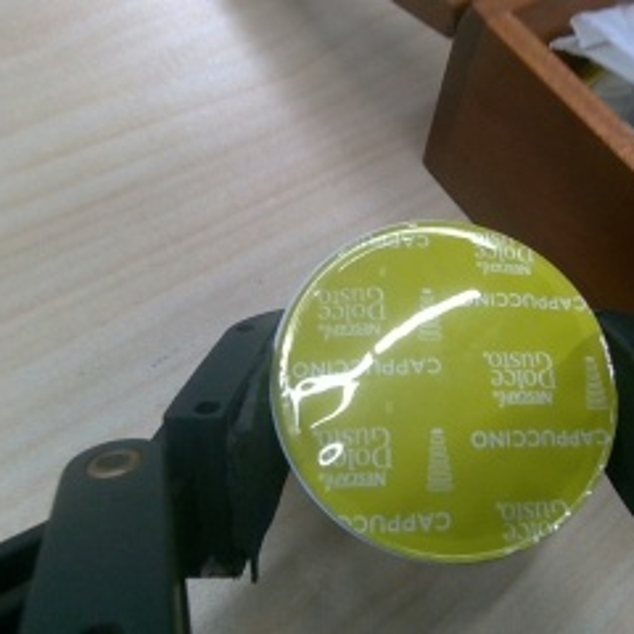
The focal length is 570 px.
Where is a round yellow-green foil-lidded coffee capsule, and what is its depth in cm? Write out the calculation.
Position in the image: (445, 389)
Opposite edges: (443, 223), (443, 561)
Span in the image = 561 - 223 = 338 px
Physical span ~ 4.5 cm
Depth = focal length * physical span / span in the image = 570 * 4.5 / 338 = 7.6 cm
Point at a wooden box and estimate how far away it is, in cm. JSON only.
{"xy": [548, 170], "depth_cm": 12.1}
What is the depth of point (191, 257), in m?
0.140
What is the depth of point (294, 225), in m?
0.148
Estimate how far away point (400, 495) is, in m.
0.074
